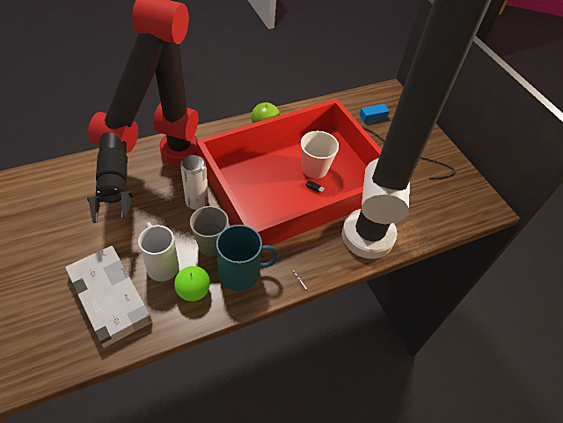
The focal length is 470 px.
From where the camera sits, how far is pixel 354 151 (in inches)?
48.77

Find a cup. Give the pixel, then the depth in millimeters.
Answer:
(319,149), 1180 millimeters

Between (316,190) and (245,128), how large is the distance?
23.2 centimetres

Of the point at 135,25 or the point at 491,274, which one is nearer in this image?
the point at 135,25

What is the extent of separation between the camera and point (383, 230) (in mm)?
1001

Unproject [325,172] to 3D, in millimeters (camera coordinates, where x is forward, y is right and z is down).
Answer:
(1162, 110, -97)

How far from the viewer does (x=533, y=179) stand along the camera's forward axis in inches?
42.94

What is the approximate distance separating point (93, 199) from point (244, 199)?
0.34 metres

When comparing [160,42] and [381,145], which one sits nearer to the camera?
[160,42]

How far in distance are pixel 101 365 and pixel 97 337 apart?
5.5 centimetres

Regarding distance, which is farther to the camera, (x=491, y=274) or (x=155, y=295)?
(x=491, y=274)

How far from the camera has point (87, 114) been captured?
258.5 cm

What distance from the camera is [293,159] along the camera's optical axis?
1.21 metres

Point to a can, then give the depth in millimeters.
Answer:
[194,181], 1004 millimeters

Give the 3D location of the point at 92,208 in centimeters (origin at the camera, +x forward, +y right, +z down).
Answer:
(92.5, -37.3, -0.6)

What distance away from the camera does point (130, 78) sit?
93.9 cm

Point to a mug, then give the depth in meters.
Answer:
(241, 249), 1.002 meters

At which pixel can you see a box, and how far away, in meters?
[108, 296], 0.905 meters

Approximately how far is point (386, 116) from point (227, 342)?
108.8 centimetres

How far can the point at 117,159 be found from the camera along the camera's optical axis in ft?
3.19

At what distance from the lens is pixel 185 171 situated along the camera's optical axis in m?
0.98
